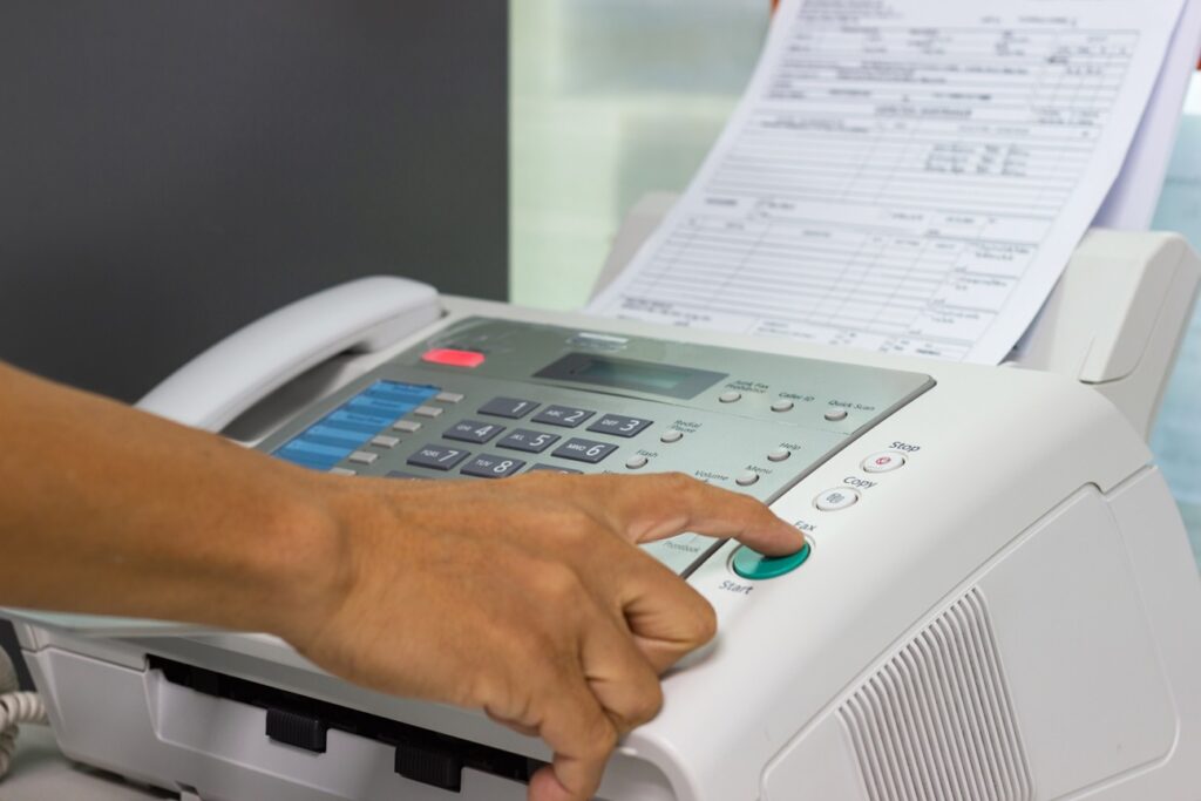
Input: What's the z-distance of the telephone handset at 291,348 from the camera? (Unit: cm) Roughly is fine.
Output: 98 centimeters.
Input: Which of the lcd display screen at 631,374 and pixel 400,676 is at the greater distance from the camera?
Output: The lcd display screen at 631,374.
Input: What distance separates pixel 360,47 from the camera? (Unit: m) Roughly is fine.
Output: 1.22 meters.
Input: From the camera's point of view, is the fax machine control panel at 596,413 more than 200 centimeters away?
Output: No.
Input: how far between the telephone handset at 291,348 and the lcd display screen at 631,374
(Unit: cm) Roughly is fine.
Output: 16 centimeters.
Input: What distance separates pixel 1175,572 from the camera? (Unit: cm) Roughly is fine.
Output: 88 centimeters.
